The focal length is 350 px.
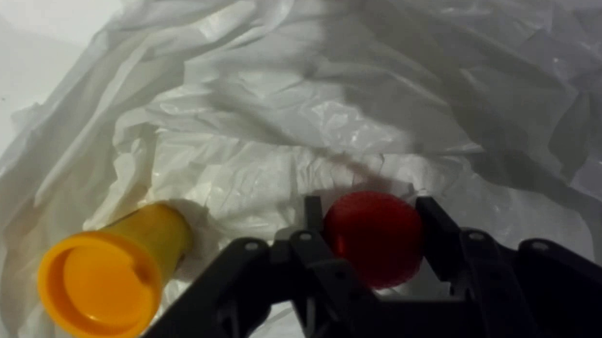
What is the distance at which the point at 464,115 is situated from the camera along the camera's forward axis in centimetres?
16.7

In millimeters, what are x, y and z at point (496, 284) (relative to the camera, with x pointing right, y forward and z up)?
(51, 92, -30)

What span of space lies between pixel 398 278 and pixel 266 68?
0.12m

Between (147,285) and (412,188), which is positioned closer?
(147,285)

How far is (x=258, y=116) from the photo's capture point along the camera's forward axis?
0.593 feet

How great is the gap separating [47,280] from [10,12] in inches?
5.28

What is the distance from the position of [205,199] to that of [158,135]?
0.133 ft

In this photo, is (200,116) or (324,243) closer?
(324,243)

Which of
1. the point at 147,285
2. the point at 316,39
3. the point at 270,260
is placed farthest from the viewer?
the point at 316,39

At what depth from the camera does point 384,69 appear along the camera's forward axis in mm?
168

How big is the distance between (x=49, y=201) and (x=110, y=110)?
0.171ft

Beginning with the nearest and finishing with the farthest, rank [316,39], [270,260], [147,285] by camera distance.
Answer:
1. [270,260]
2. [147,285]
3. [316,39]

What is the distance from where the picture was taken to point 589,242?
165mm

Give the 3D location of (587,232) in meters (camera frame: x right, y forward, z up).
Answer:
(0.135, 0.165, -0.030)

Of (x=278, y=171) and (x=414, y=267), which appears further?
(x=278, y=171)

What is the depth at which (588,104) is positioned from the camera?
159 mm

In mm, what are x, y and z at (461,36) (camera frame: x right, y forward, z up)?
(72, 158, 59)

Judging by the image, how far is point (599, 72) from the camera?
15.5cm

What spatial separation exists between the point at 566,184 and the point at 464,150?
49 mm

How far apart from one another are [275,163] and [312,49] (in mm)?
59

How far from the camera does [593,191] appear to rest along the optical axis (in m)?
0.16

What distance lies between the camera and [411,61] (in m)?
0.17

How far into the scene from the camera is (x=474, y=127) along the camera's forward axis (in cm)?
16.8
